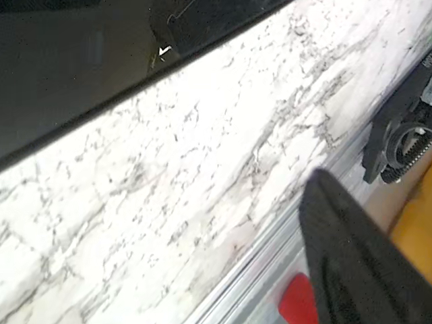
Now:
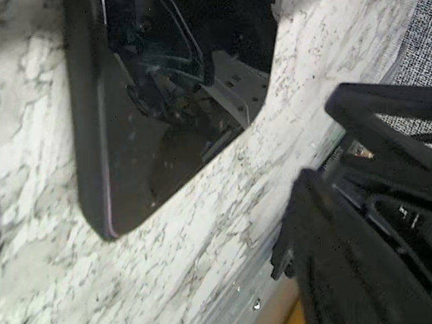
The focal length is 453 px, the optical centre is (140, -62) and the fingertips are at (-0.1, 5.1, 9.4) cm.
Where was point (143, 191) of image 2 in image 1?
[142, 32]
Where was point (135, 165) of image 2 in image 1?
[121, 3]
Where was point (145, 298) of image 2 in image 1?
[188, 186]
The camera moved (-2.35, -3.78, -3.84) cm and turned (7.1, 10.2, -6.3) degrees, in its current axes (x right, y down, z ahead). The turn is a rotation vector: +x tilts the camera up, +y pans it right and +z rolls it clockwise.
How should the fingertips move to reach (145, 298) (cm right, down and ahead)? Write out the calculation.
Match in image 1: (188, 186)
Lens distortion: small
Corrected for the turn = (188, 186) rotated by (-7.1, -10.2, 6.3) degrees = (75, 265)
Disparity in x = 75 - 145 = -70 px
Pixels from centre = 75 - 140 = -65 px
Depth = (focal length × move right - pixels from centre × move ahead) / disparity = (453 × (-2.35) - (-65) × (-3.84)) / (-70) = (-1064.55 - 249.6) / (-70) = -1314.15 / (-70) = 18.8 cm
Right of the camera ≈ 0.2 cm
Down from the camera ≈ 14.0 cm
Offset = (right, down, depth) - fingertips = (0.2, 14.0, 18.8) - (-0.1, 5.1, 9.4) = (0.3, 8.9, 9.4) cm
Between the fingers? no
